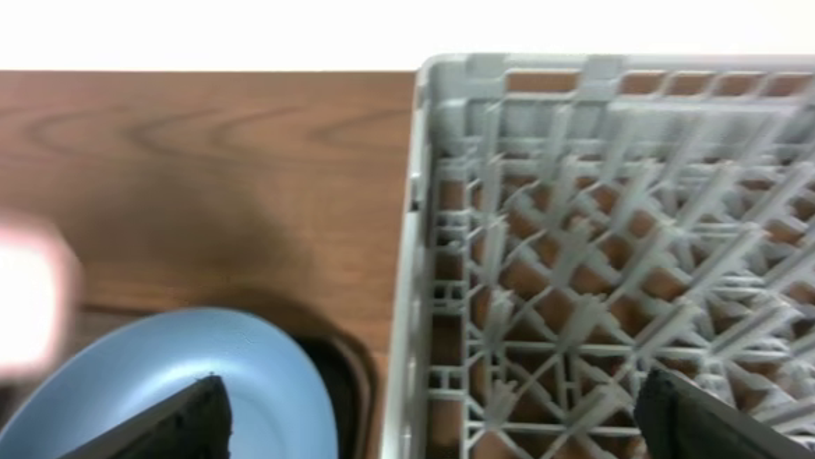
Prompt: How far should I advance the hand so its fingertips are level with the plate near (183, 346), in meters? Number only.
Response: 0.179

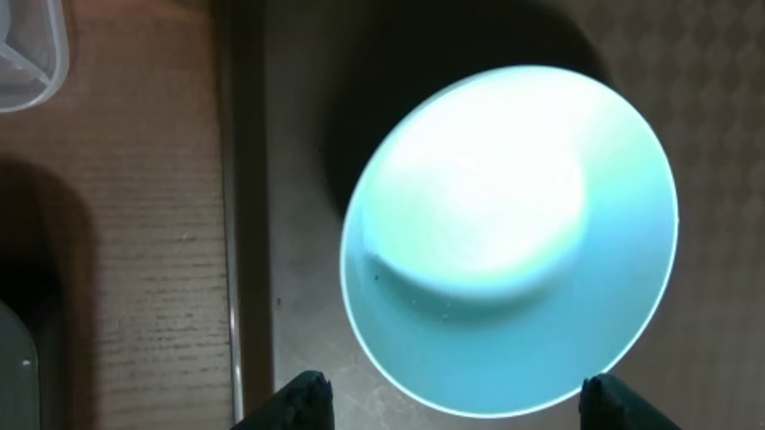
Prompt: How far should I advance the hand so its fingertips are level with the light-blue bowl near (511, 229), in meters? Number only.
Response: 0.127

